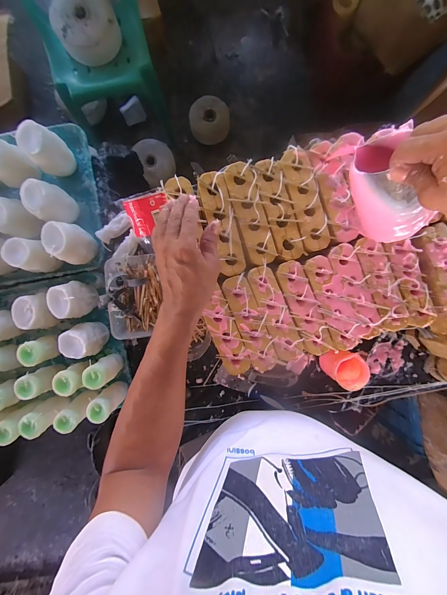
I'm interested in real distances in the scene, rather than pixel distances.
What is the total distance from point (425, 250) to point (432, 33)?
1009 mm

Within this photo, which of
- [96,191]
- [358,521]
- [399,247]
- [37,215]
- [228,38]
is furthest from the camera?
[228,38]

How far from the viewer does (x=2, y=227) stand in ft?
1.729

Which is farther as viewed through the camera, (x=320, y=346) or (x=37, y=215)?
(x=37, y=215)

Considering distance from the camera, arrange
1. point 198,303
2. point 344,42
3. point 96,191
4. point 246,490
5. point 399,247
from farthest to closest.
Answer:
point 344,42 > point 96,191 > point 399,247 > point 198,303 > point 246,490

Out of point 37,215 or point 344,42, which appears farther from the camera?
point 344,42

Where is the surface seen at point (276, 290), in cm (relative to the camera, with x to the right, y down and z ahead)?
(8.6, -1.1, 41.6)

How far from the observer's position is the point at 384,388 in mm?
648

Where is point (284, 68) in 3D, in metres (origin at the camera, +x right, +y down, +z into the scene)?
(0.307, -1.160, 1.288)

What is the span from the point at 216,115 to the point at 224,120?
0.156 ft

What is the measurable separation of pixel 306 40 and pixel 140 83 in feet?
2.831

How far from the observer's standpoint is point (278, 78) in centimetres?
125.0

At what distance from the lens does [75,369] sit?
58.5 centimetres

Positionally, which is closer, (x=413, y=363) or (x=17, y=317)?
(x=17, y=317)

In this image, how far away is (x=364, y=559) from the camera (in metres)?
0.187

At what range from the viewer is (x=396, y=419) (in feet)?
3.500

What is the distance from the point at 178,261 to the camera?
1.044 ft

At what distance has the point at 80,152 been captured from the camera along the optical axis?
615 millimetres

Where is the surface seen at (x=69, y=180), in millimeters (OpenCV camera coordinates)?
(-372, -282, 614)

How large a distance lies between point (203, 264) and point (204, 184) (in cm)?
15.0

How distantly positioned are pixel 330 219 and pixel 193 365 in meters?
0.443

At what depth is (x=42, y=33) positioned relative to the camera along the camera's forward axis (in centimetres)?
86.5

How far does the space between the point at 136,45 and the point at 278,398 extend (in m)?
1.288
